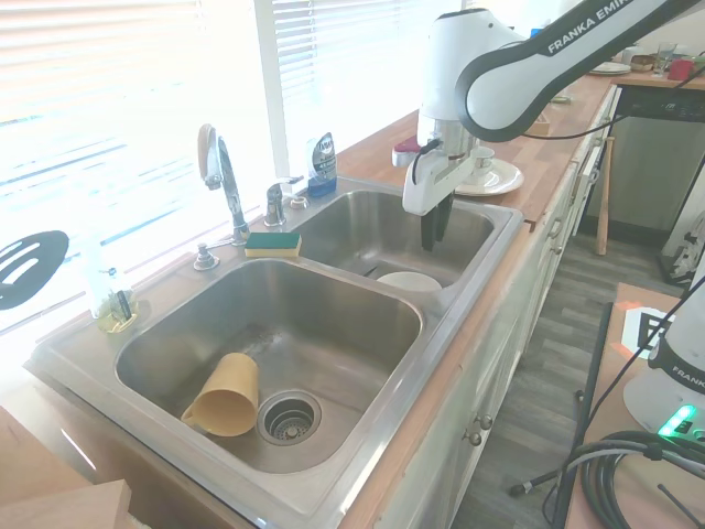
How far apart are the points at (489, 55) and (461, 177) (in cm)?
25.5
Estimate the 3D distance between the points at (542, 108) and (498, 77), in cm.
5.9
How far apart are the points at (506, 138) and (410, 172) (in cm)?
14.2
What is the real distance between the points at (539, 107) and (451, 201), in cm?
26.9
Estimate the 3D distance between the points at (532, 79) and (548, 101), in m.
0.030
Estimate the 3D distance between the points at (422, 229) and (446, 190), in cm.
7.6
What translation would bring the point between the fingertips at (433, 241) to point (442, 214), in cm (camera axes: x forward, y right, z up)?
-0.9, 1.3, 4.7
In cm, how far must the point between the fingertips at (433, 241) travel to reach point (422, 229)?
5.2
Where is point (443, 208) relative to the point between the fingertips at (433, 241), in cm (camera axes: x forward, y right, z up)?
-1.5, 1.4, 5.5
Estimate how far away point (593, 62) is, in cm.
43.3
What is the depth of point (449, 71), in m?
0.562
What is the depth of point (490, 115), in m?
0.482
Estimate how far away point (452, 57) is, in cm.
55.4
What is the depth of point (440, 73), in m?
0.568
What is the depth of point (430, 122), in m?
0.609
